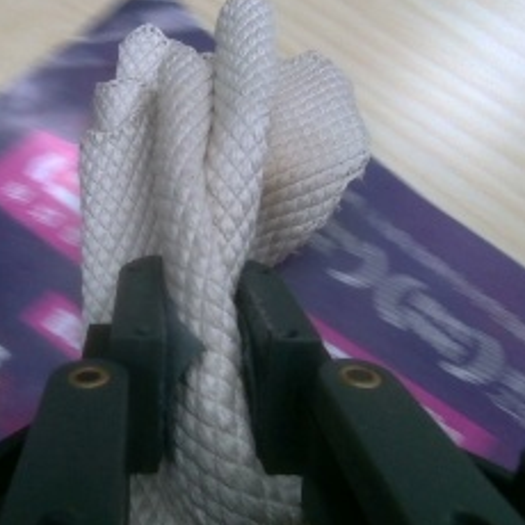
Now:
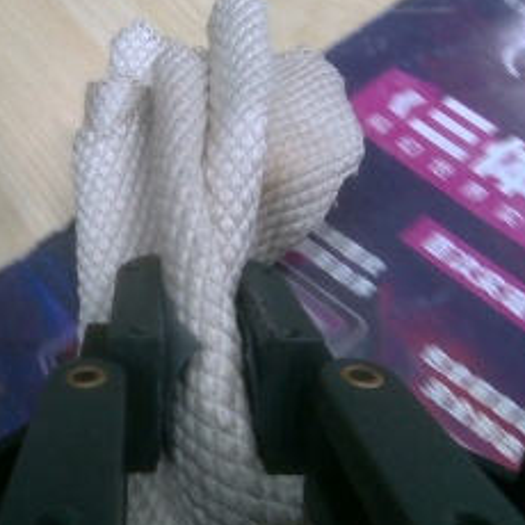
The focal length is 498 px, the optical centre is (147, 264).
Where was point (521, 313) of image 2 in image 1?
hidden
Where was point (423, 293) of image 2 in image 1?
hidden
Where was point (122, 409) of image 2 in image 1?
on the gripper
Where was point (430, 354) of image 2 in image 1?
hidden
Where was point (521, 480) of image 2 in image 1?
on the gripper
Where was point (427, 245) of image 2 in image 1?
hidden
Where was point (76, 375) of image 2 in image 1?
on the gripper
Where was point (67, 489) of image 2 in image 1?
on the gripper
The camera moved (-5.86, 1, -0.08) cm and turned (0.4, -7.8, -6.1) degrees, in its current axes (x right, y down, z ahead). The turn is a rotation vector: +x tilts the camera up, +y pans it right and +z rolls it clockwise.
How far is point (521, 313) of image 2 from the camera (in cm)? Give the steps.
In image 1: hidden, so can't triangulate
Estimated depth ≈ 11.2 cm
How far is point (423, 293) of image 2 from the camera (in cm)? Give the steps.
In image 1: hidden, so can't triangulate
Estimated depth ≈ 11.5 cm
